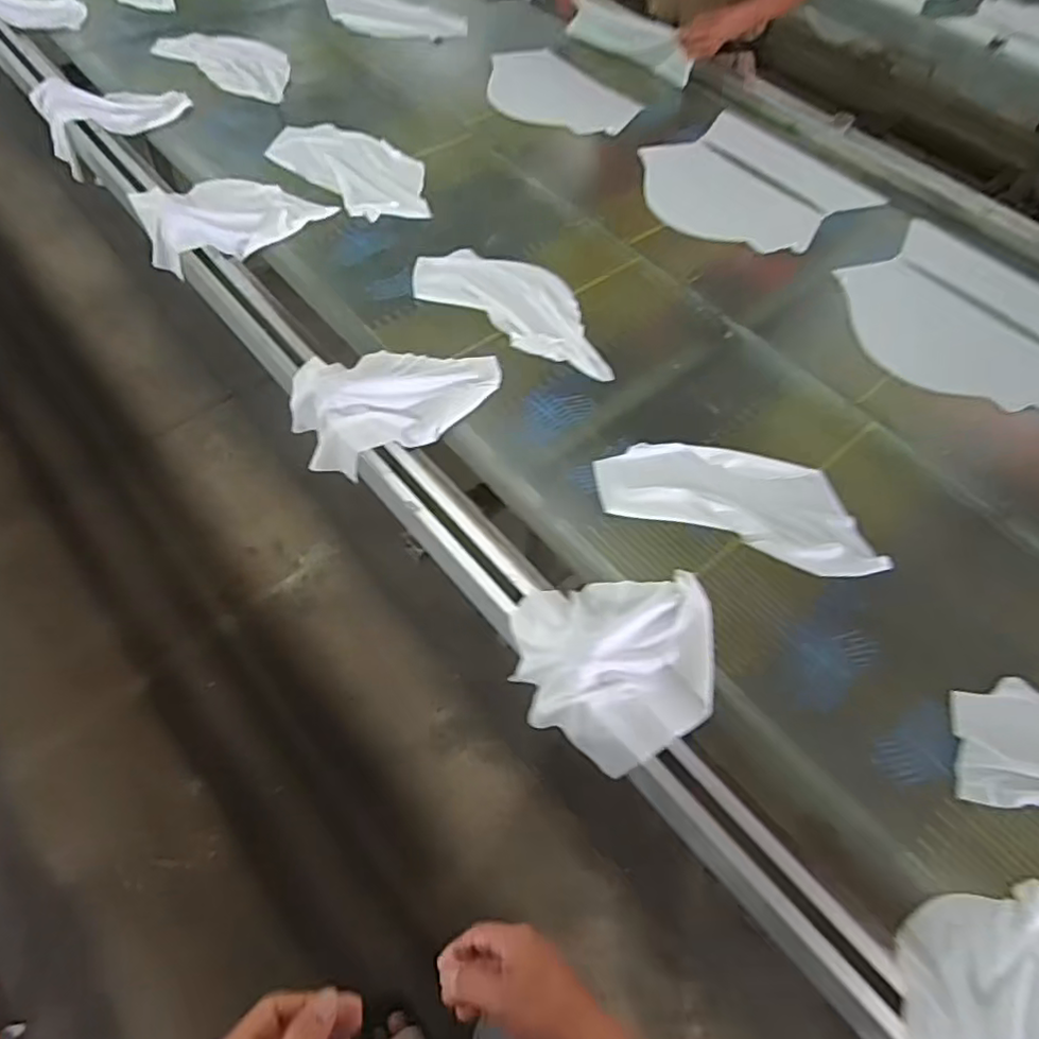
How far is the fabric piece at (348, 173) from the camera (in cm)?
130.1
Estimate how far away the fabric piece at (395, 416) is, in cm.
99.1
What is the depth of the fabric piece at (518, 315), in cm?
111.1
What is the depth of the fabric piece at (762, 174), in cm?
135.3
